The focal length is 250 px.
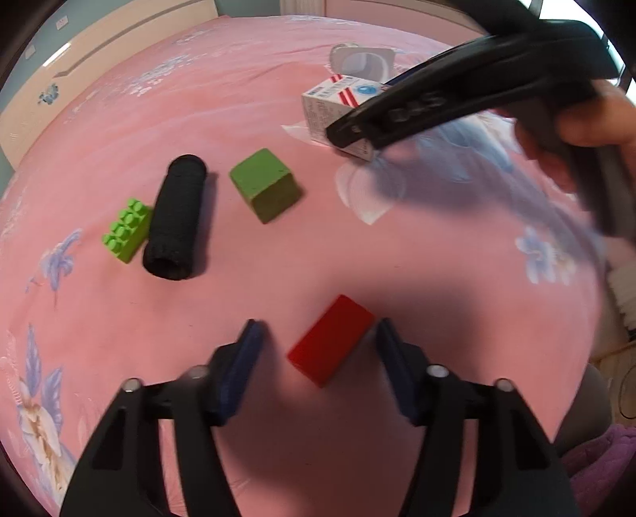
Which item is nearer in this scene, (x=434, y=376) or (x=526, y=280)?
(x=434, y=376)

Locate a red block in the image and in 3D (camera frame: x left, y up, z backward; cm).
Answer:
(330, 339), at (-0.4, -3.2, -9.9)

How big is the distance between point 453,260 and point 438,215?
0.031 metres

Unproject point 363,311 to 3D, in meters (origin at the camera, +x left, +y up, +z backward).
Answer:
(-0.019, -0.021, -0.103)

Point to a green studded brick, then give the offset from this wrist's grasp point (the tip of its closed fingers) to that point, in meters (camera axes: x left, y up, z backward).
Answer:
[126, 230], offset (0.133, 0.057, 0.004)

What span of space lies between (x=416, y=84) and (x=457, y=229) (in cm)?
9.6

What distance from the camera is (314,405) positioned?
99mm

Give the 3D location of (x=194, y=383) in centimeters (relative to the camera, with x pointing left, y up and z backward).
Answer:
(4.3, -4.1, -6.7)

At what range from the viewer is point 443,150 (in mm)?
161

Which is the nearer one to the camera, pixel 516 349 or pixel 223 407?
pixel 223 407

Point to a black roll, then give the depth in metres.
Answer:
(176, 216), 0.123 metres

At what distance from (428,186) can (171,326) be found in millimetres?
181

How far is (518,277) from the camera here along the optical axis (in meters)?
0.116

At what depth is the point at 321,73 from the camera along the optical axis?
0.234 metres

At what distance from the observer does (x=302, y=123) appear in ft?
0.606

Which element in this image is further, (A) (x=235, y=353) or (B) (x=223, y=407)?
(A) (x=235, y=353)

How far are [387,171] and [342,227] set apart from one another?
0.056 metres

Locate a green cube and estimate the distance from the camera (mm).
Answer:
[265, 189], 126 mm

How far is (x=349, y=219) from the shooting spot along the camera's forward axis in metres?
0.141

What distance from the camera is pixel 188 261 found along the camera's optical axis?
120mm

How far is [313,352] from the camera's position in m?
0.096
